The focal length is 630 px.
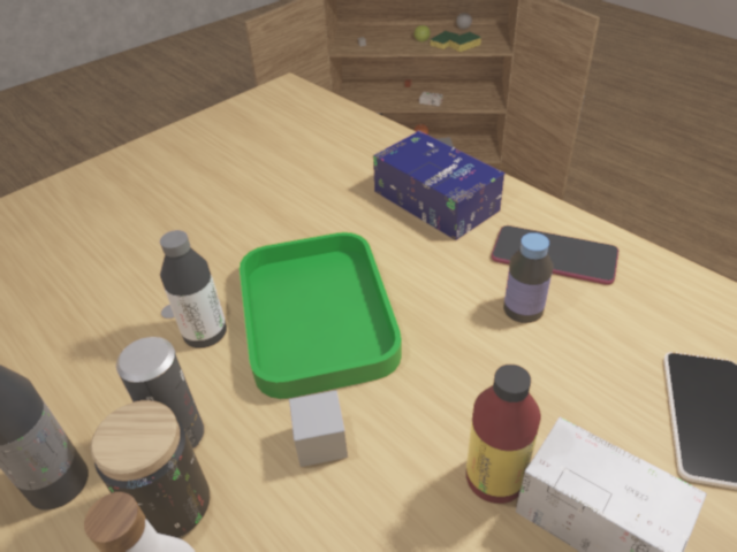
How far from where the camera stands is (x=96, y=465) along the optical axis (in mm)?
529

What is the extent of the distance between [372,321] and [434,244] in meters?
0.170

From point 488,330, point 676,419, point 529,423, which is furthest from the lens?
point 488,330

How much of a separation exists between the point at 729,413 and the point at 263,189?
703mm

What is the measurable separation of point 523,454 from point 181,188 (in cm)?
70.6

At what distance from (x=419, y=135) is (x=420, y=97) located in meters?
1.700

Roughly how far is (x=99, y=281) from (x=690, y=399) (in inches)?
29.28

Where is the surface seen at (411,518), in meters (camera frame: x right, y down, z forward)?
(0.041, 0.229, 0.593)

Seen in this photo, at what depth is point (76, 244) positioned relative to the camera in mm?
919

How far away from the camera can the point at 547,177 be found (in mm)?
2460

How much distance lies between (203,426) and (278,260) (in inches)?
10.71

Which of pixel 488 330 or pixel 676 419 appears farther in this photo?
pixel 488 330

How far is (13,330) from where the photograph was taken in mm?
797

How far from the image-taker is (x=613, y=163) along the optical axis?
2.641 metres

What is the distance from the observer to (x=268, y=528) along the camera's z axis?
0.592 metres

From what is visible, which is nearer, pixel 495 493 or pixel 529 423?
pixel 529 423

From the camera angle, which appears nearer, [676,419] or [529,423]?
[529,423]

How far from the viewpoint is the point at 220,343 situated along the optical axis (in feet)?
2.509

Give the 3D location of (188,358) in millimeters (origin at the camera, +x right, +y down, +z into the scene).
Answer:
(-215, 98, 750)

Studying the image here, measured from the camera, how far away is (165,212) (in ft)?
3.173

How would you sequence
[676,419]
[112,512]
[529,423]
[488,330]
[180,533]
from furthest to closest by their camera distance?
[488,330]
[676,419]
[180,533]
[529,423]
[112,512]

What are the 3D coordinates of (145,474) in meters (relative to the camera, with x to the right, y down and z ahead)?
(-0.181, 0.162, 0.511)

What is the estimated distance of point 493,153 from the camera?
2.727m
